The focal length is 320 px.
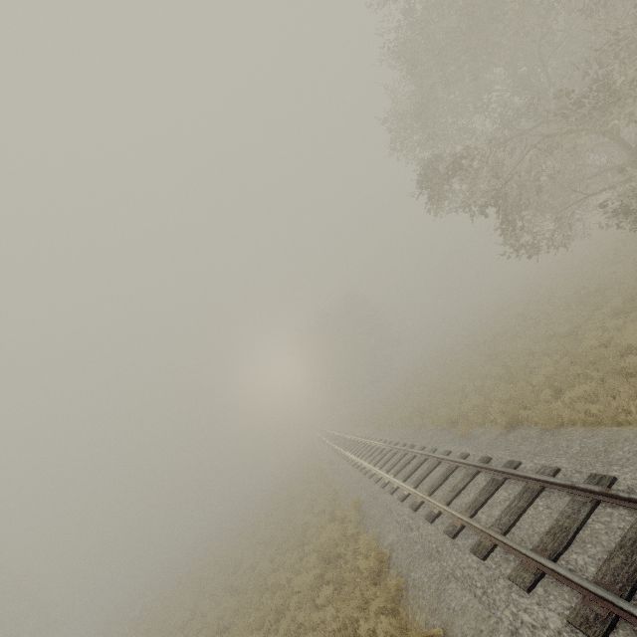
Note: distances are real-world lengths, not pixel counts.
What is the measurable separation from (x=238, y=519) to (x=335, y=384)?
84.3 ft

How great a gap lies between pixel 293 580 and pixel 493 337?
19423mm

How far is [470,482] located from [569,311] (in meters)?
12.8

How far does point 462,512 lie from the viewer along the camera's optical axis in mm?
7707

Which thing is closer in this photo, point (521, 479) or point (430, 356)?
point (521, 479)

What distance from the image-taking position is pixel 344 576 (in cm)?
941

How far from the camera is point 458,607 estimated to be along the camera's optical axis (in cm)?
575

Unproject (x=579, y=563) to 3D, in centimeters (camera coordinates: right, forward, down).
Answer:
(386, 470, 362)

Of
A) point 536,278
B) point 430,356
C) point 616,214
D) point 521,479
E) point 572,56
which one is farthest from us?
point 430,356

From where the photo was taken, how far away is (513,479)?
24.3 ft

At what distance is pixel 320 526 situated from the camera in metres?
15.7

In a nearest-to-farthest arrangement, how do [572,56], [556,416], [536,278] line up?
1. [556,416]
2. [572,56]
3. [536,278]

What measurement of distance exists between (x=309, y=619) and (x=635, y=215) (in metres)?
17.6

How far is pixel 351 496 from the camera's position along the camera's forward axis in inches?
622

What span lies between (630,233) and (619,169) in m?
11.7

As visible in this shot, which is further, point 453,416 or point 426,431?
point 426,431

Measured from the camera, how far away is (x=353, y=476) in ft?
59.7

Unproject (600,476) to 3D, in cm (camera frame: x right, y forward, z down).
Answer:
(505, 570, 282)

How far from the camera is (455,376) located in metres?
23.3

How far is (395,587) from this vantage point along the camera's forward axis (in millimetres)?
7559

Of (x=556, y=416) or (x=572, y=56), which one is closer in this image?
(x=556, y=416)

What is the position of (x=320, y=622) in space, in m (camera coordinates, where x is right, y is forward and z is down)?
(0.07, 8.81, 8.41)
